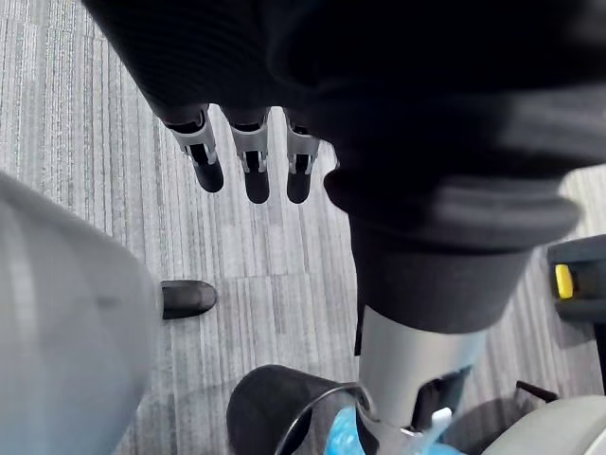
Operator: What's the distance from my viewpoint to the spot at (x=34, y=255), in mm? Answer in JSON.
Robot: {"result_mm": 176}
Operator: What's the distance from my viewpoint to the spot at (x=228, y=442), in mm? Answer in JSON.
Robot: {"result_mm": 493}
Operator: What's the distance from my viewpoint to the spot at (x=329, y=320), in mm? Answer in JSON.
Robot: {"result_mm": 619}
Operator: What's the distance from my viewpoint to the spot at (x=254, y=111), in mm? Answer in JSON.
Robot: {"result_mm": 94}
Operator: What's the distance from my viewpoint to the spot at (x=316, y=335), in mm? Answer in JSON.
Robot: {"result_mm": 600}
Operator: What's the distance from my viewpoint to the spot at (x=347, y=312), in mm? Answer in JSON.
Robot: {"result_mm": 645}
